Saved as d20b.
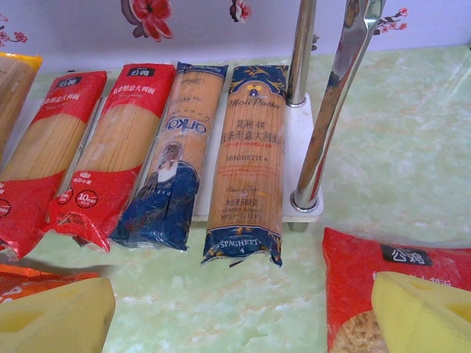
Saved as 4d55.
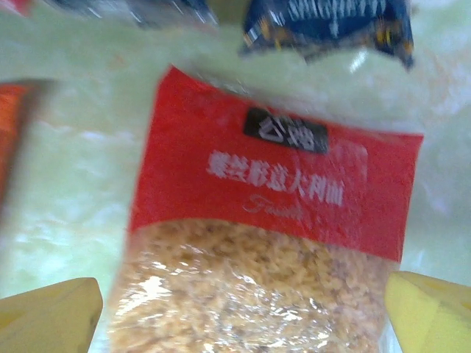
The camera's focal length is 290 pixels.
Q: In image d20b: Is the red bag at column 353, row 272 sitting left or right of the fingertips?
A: right
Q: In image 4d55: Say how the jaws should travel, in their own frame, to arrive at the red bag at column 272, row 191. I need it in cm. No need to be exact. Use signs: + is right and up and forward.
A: [+2, +0, +7]
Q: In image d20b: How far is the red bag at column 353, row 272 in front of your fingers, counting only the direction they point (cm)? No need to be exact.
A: 16
